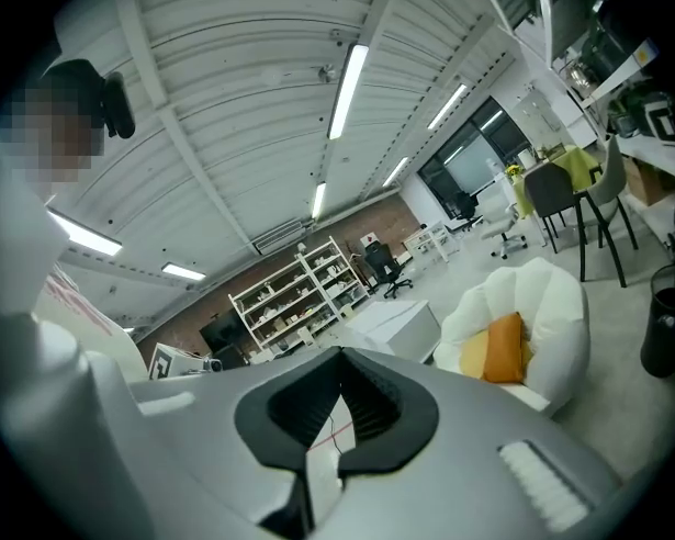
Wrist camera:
Q1. which one is more distant the spot at pixel (227, 256) or the box at (392, 324)
Use a full sentence.
A1. Comparing the spot at pixel (227, 256) with the box at (392, 324), the object at greater depth is the spot at pixel (227, 256).

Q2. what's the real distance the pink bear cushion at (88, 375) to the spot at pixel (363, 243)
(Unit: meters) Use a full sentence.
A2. I can't see the pink bear cushion here.

Q3. Estimate, in the real 3D scene, the distance from the spot at pixel (428, 182) to the cushion at (473, 357). (Unit: meters) Use a full sentence.
A3. Measured in 3D, the distance from the spot at pixel (428, 182) to the cushion at (473, 357) is 5.72m.

